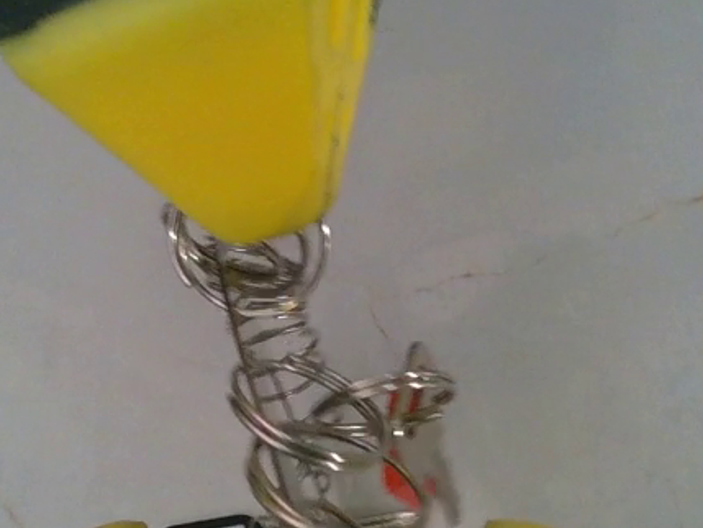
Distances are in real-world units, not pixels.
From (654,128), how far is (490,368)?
0.308 ft

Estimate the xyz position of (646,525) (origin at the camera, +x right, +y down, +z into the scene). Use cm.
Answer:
(7.9, 7.0, 17.2)

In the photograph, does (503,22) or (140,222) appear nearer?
(503,22)

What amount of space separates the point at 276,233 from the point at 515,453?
0.438 feet

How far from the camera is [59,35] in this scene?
0.210 ft

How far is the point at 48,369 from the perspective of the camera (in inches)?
11.08

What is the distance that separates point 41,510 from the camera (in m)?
0.25

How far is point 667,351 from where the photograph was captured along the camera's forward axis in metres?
0.19

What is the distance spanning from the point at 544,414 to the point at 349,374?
0.07 meters

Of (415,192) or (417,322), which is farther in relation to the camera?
(415,192)

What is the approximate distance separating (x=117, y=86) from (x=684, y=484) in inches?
6.81

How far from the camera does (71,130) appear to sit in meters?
0.35

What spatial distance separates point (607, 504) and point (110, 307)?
0.21 metres

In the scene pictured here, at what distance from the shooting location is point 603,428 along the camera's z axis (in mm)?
186

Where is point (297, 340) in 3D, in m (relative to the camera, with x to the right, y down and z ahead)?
(-0.020, 0.028, 0.236)

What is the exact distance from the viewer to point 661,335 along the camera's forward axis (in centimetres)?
19.1

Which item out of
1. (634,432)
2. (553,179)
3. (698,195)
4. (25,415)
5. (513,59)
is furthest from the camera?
(25,415)

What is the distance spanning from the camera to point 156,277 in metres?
0.28

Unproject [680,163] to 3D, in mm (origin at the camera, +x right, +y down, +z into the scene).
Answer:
(102, -31, 210)

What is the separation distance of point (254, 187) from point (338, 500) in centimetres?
15.3

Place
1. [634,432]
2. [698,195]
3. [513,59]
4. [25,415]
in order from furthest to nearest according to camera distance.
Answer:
[25,415] → [513,59] → [698,195] → [634,432]

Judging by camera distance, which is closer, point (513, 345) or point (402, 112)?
point (513, 345)

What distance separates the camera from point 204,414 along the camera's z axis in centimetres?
23.9
